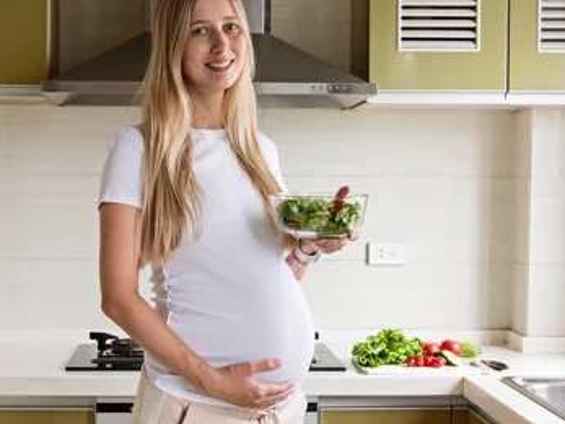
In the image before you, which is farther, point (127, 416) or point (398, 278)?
point (398, 278)

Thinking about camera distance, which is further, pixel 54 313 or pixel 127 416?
pixel 54 313

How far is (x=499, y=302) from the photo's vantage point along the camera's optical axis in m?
3.53

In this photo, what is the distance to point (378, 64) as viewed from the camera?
10.2 feet

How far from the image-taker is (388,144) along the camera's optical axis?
3484 mm

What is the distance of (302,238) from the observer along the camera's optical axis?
2.00 meters

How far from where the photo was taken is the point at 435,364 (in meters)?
3.04

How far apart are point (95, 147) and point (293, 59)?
0.75 metres

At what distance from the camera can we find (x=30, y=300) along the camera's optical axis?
344cm

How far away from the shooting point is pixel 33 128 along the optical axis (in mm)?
3414

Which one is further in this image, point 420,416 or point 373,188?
point 373,188

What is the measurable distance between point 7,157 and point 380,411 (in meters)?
1.43

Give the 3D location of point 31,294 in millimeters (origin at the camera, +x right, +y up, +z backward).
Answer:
(-800, -262, -3441)

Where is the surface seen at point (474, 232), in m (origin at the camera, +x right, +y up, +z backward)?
(0.63, -0.07, -3.51)

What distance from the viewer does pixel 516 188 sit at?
349 cm

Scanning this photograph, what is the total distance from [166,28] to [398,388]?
1.33 metres

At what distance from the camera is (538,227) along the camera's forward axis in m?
3.36

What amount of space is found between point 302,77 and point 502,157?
0.84 meters

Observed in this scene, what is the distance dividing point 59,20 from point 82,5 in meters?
0.09

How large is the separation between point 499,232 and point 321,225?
5.53 ft

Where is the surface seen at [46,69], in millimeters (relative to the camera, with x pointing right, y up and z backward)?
(-671, 405, -3047)
